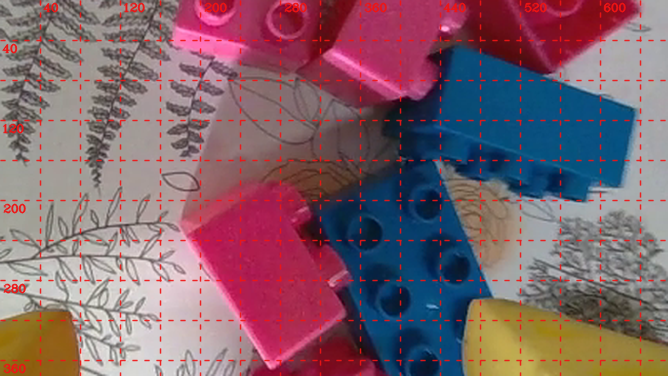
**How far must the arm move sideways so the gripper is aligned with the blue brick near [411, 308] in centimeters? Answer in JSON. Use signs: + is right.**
{"right_cm": 3.2}

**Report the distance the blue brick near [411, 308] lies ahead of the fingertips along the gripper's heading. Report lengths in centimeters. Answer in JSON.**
{"estimate_cm": 3.3}

